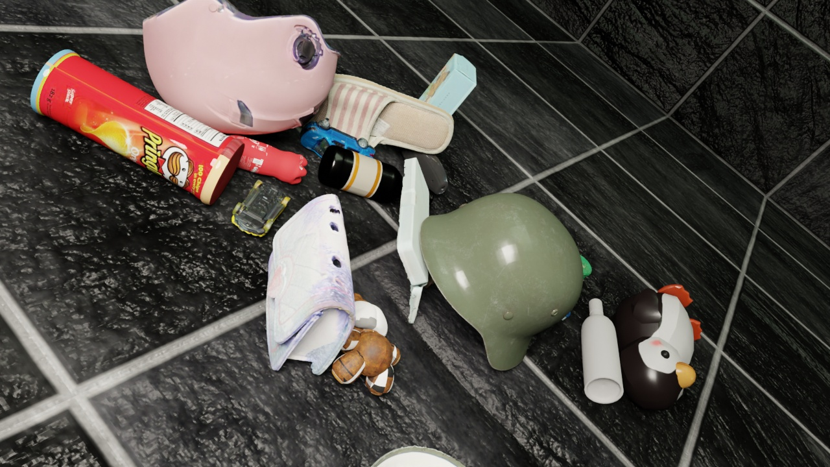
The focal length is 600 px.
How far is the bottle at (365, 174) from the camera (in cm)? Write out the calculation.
Edges: (319, 162), (401, 188)
Physical size ~ 13.0 cm
Size in the image = sqrt((401 - 319)**2 + (188 - 162)**2) = 86 px
Distance from the camera = focal length * physical size / size in the image = 600 * 13.0 / 86 = 90.7 cm
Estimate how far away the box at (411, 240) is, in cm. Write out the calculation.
Edges: (413, 157), (412, 323)
Physical size ~ 21.9 cm
Size in the image = sqrt((413 - 412)**2 + (323 - 157)**2) = 166 px
Distance from the camera = focal length * physical size / size in the image = 600 * 21.9 / 166 = 79.2 cm
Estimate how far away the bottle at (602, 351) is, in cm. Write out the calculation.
Edges: (592, 298), (605, 403)
Physical size ~ 16.1 cm
Size in the image = sqrt((605 - 592)**2 + (403 - 298)**2) = 106 px
Distance from the camera = focal length * physical size / size in the image = 600 * 16.1 / 106 = 91.1 cm
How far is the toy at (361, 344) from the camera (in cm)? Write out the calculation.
Edges: (368, 301), (342, 384)
Physical size ~ 9.5 cm
Size in the image = sqrt((368 - 342)**2 + (384 - 301)**2) = 87 px
Distance from the camera = focal length * physical size / size in the image = 600 * 9.5 / 87 = 65.5 cm
